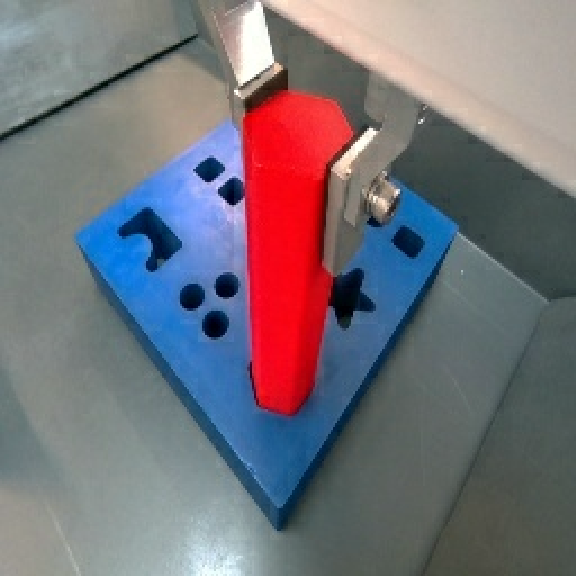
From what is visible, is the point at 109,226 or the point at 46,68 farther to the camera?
the point at 46,68

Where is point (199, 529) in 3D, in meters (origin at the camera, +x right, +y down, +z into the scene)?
(-0.054, 0.120, 0.231)

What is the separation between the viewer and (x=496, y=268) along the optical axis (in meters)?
0.342

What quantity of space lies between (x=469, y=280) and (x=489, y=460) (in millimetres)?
137

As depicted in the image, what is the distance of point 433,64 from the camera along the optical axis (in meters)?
0.072

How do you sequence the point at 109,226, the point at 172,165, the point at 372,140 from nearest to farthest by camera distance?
the point at 372,140
the point at 109,226
the point at 172,165

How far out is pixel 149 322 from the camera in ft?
0.809

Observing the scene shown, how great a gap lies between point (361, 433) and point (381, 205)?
18.9cm

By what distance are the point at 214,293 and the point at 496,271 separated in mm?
272

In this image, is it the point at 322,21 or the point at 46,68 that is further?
the point at 46,68

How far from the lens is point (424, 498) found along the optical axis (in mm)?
244

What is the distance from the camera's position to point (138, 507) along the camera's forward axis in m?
0.236

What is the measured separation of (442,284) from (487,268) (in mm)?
52

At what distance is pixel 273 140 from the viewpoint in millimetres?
117

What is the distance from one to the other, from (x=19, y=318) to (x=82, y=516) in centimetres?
15.0

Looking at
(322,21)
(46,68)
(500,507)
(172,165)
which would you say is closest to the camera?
(322,21)

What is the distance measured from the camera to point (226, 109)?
453 mm

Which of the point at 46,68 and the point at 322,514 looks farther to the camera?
the point at 46,68

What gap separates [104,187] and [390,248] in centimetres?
30.1

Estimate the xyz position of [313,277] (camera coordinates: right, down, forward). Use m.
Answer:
(0.012, -0.003, 0.134)

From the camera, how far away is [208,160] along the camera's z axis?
13.05 inches

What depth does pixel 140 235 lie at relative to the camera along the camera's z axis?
11.07 inches

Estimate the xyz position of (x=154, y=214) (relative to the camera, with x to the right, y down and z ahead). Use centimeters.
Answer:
(-10.8, -4.6, 29.7)
